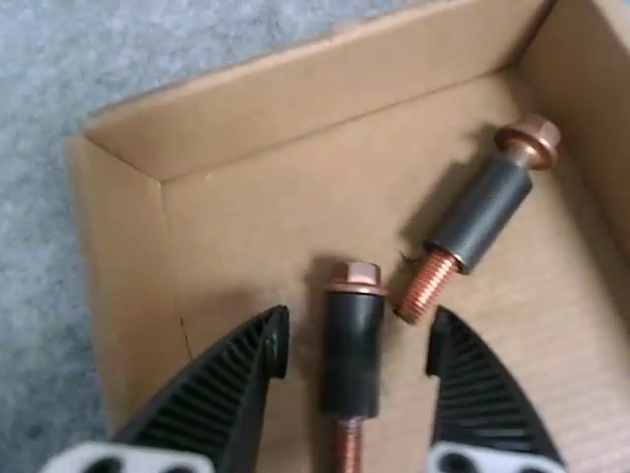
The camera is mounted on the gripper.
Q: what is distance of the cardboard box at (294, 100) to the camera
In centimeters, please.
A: around 13.2 centimeters
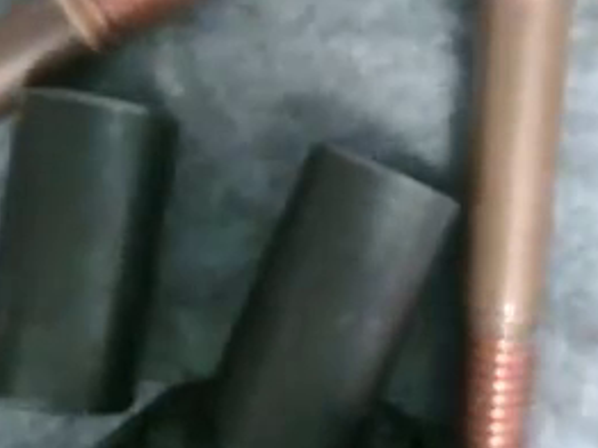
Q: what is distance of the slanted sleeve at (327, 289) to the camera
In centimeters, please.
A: around 11.3 centimeters
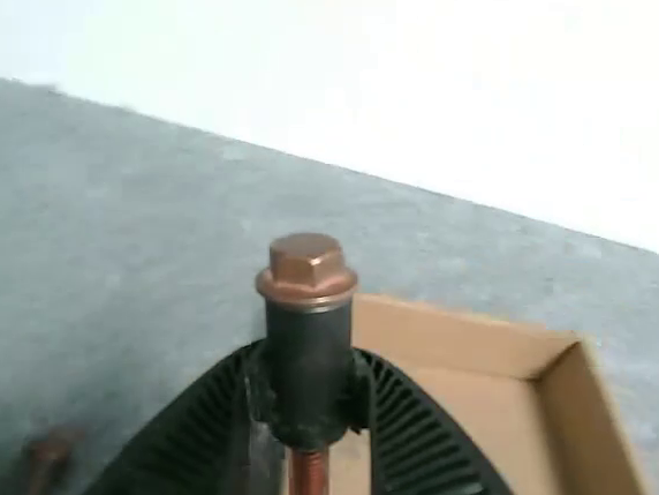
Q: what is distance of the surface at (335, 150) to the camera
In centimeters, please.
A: around 42.1 centimeters
